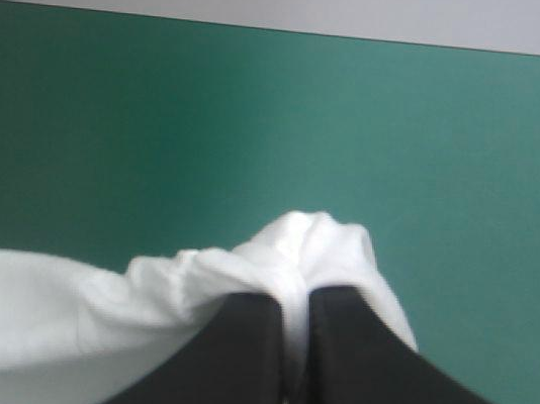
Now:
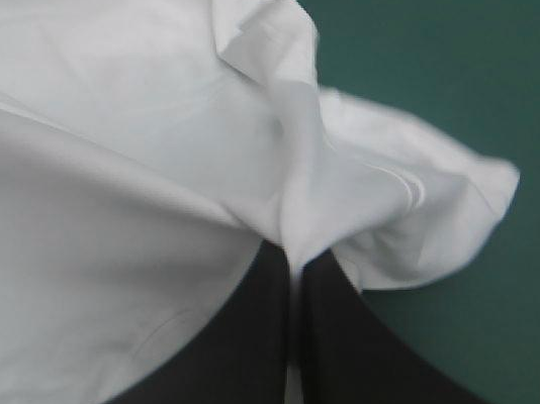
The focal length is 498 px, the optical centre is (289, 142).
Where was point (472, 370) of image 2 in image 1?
out of view
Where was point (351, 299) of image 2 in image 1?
on the gripper
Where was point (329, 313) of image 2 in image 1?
on the gripper
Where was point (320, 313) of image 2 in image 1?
on the gripper
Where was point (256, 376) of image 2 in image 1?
on the gripper
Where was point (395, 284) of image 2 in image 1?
hidden
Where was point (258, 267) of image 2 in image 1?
on the gripper
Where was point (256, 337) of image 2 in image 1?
on the gripper
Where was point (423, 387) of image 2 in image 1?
on the gripper
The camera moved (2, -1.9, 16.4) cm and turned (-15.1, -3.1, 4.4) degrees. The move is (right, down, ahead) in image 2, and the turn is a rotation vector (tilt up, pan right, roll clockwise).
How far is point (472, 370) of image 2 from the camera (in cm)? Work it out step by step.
Same point in image 1: out of view, so can't triangulate
Depth by eye: about 29.4 cm
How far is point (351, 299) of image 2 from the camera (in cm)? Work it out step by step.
Same point in image 1: it moves with the camera, so can't triangulate
Depth by eye: about 8.9 cm
